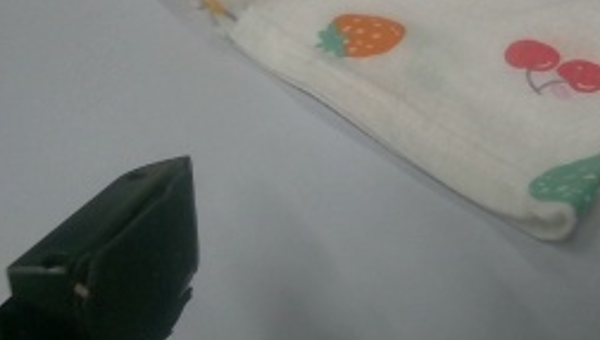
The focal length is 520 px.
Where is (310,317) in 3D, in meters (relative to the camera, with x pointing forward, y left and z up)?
(0.128, -0.003, -0.036)

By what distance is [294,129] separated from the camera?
0.535 ft

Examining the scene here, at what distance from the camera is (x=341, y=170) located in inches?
5.94

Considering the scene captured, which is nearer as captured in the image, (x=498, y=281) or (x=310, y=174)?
(x=498, y=281)

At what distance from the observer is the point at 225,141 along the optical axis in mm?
167

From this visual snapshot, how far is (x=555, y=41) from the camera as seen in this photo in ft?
0.524

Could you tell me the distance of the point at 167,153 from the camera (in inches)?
6.65

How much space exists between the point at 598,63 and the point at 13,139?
19.5 cm

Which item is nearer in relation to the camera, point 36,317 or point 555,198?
point 36,317

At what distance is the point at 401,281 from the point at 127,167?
0.307ft

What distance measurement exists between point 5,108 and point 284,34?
0.104m

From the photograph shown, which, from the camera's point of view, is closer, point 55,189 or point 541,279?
point 541,279

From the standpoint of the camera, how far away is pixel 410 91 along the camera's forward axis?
16.1 centimetres

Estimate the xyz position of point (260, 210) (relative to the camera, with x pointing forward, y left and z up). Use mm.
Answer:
(149, 11, -11)

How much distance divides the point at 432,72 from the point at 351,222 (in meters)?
0.059

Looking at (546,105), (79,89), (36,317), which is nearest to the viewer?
(36,317)

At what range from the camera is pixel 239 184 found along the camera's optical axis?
156 mm

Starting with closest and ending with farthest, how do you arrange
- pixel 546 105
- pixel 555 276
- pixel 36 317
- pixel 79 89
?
pixel 36 317 < pixel 555 276 < pixel 546 105 < pixel 79 89

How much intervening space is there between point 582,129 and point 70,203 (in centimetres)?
15.4

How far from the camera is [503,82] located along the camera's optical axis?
0.510 ft

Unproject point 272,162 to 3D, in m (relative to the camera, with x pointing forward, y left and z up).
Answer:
(0.158, 0.008, 0.002)

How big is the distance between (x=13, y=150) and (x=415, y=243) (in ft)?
0.454

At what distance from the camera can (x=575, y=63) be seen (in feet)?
0.502
